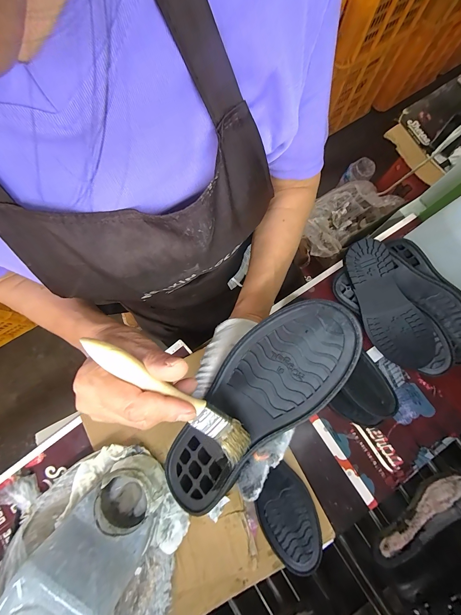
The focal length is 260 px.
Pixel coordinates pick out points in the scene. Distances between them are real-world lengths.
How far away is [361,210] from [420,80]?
107.0cm

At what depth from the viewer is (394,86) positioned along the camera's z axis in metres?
1.45

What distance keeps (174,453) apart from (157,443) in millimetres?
174

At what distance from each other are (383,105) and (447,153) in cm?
84.0

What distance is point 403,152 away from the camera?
0.96m

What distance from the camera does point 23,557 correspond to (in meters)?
0.34

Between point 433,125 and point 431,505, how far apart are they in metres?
1.24

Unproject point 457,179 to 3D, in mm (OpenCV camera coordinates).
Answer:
(395, -223, 457)

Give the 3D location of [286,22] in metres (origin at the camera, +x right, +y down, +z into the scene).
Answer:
(0.033, -0.168, 0.154)

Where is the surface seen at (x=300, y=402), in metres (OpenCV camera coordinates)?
(0.054, 0.073, 0.202)

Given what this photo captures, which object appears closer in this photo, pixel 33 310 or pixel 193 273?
pixel 193 273

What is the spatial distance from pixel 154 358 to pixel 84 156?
0.448 feet

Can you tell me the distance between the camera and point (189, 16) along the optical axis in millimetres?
135

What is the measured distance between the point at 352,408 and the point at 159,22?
44.8cm

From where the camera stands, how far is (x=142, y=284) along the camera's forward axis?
23.8 cm

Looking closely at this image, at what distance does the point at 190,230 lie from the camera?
195mm

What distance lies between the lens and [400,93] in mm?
1493

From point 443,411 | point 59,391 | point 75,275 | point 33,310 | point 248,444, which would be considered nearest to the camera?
point 248,444

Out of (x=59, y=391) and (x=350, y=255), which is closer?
(x=350, y=255)

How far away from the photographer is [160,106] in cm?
16.2

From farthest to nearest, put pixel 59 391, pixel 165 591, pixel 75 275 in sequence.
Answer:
pixel 59 391 > pixel 165 591 > pixel 75 275

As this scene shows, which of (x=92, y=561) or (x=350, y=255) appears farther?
(x=350, y=255)

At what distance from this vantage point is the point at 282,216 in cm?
31.6
